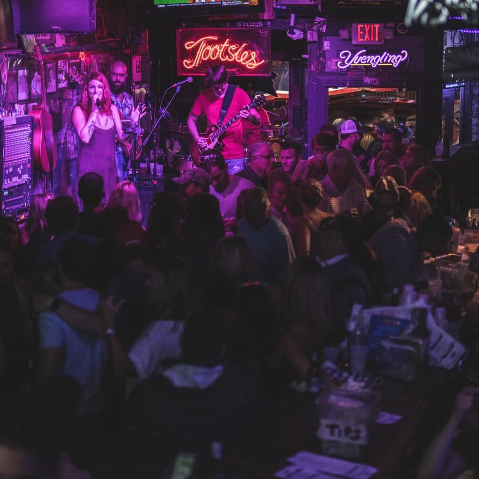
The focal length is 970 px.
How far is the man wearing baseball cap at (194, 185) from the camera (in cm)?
739.1
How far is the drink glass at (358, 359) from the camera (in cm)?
453.1
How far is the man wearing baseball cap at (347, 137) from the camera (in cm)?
1160.2
